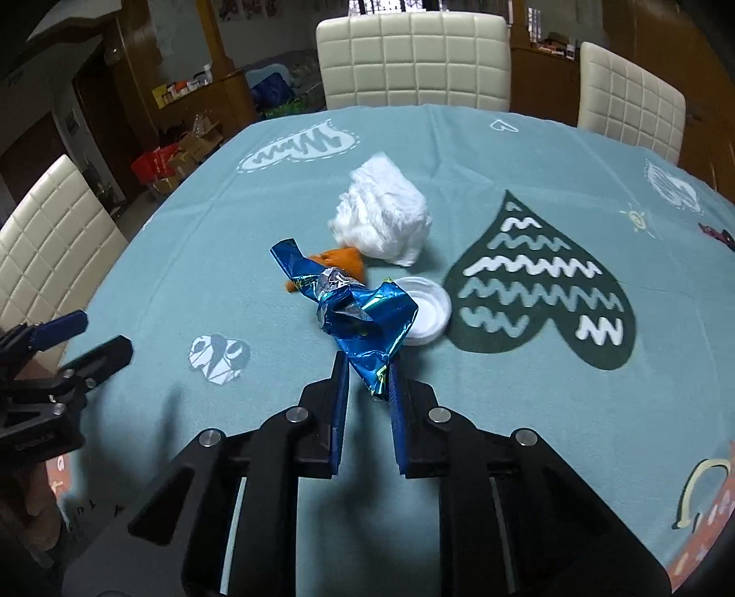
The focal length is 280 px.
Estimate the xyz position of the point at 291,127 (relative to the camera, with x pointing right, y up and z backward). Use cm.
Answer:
(-12.6, 28.3, -40.7)

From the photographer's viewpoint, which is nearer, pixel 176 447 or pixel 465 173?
pixel 176 447

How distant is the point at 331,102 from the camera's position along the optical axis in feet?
1.665

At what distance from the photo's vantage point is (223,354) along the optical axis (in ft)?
0.525

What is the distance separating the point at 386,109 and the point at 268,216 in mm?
309

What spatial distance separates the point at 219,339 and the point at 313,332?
6.7cm

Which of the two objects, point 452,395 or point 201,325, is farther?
point 201,325

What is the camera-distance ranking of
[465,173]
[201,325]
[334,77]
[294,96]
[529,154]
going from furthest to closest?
1. [294,96]
2. [334,77]
3. [529,154]
4. [465,173]
5. [201,325]

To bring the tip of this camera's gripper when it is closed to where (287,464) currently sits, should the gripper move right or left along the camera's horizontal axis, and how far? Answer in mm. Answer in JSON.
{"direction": "left", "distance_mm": 21}

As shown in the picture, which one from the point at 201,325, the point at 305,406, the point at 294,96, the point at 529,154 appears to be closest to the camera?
the point at 305,406

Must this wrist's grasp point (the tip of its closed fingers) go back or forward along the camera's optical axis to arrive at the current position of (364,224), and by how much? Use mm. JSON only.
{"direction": "forward", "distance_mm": 30}

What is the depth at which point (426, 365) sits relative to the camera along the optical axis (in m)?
0.141

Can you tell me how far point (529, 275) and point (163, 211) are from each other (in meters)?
0.427

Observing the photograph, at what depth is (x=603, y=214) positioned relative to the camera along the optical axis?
0.636ft

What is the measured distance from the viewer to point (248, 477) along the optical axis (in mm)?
53

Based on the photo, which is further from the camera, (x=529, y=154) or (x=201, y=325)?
(x=529, y=154)

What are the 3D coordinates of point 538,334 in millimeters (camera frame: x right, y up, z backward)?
(98, -22, -140)

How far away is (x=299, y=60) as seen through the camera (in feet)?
10.558

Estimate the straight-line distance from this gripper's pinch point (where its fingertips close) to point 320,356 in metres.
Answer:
0.035

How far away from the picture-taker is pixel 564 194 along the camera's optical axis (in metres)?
0.215

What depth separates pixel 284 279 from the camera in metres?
0.191

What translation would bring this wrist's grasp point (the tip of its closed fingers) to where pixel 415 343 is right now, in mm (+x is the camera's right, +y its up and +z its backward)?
(25, 11, -17)

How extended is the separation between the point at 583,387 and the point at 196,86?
8.734 ft

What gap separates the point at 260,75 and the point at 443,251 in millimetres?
2836

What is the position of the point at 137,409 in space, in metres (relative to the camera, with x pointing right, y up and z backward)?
(-0.163, -0.081, -0.139)

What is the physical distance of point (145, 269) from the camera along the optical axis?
0.233 m

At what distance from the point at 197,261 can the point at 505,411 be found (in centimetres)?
25.8
